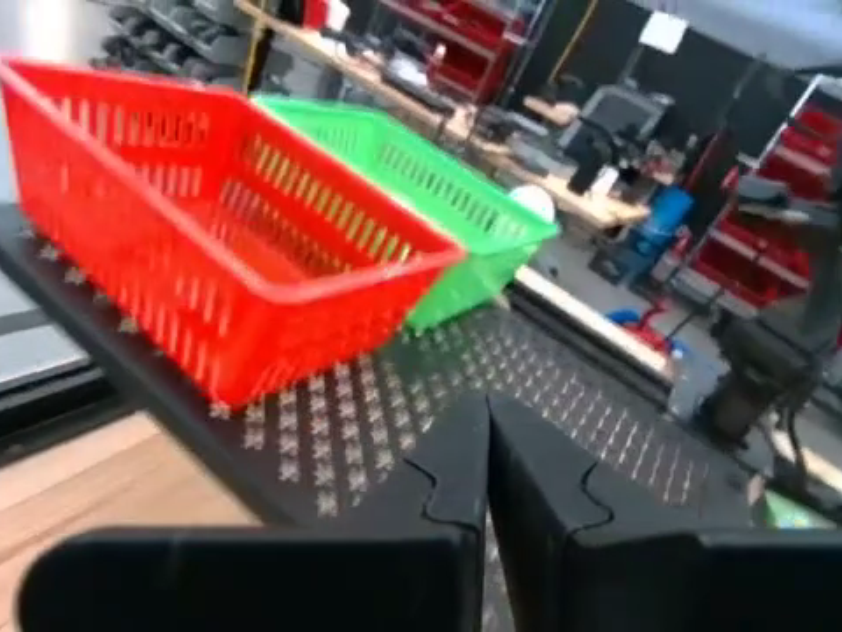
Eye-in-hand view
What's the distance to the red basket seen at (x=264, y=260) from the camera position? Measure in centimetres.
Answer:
Close to 27.3 cm.
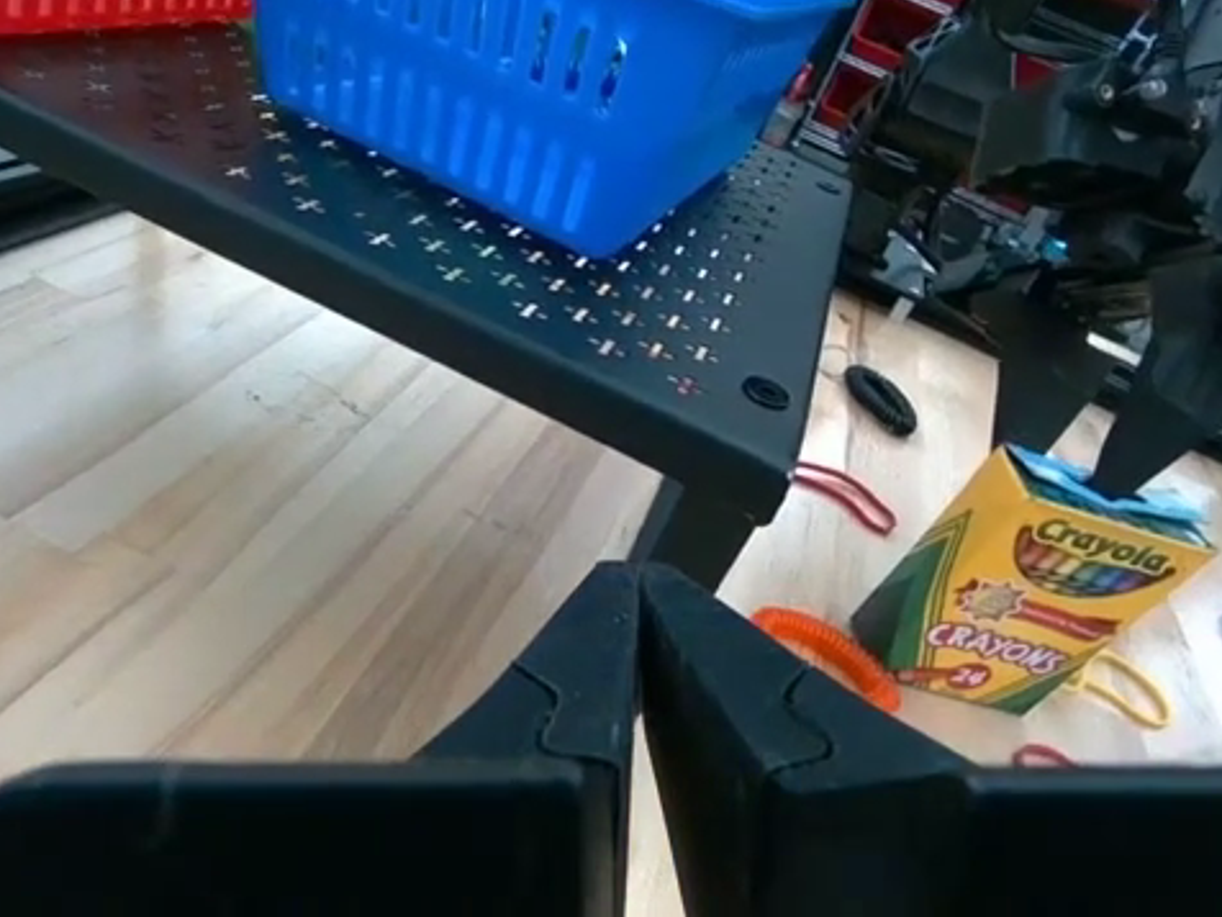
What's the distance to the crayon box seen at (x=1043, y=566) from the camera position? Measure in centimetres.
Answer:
Close to 27.7 cm.
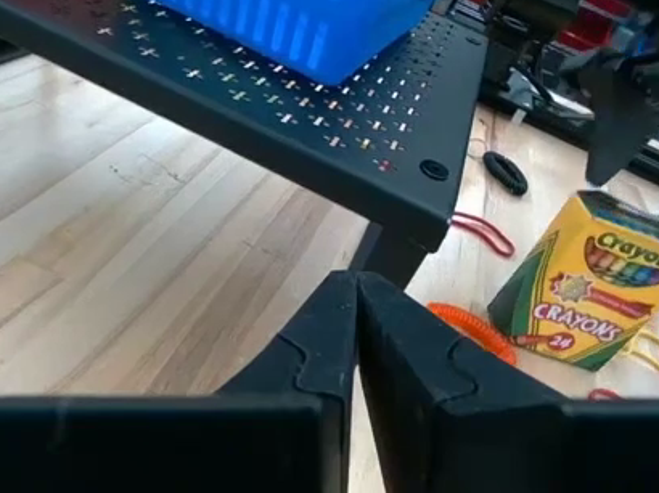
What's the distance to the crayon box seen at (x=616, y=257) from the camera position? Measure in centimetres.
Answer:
Close to 27.0 cm.
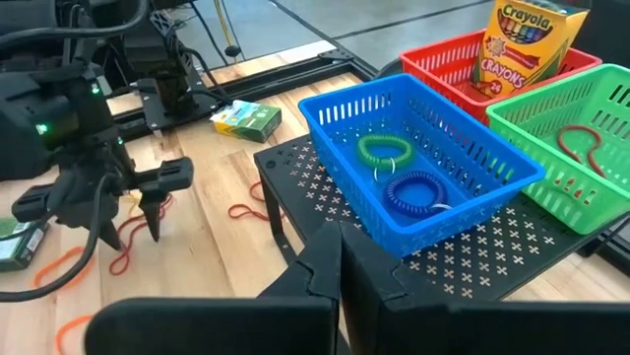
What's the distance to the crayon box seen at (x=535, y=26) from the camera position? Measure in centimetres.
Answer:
Close to 28.8 cm.
